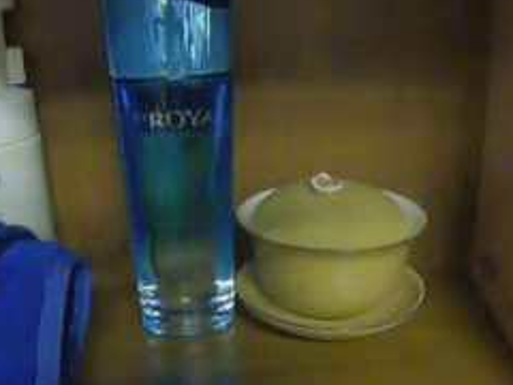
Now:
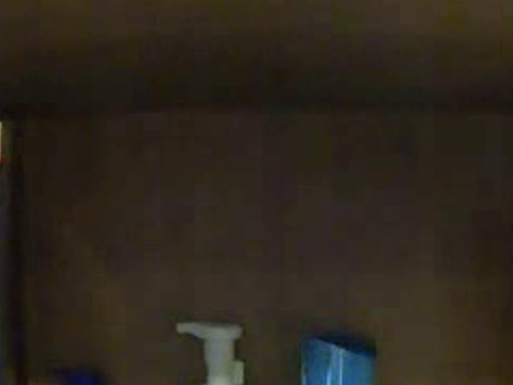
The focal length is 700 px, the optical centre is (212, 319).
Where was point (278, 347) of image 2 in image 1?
[76, 21]
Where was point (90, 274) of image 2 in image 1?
out of view
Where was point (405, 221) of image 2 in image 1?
out of view
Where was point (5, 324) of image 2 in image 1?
out of view
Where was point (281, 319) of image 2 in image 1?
out of view
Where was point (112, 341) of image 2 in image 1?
out of view
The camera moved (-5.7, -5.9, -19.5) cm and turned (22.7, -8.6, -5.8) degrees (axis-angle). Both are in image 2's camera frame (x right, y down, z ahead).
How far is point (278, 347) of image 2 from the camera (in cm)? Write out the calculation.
Same point in image 1: (76, 21)
Lens distortion: too large to triangulate
Estimated depth: about 55.3 cm
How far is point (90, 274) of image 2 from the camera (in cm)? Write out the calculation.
Same point in image 1: out of view, so can't triangulate
Estimated depth: about 56.8 cm
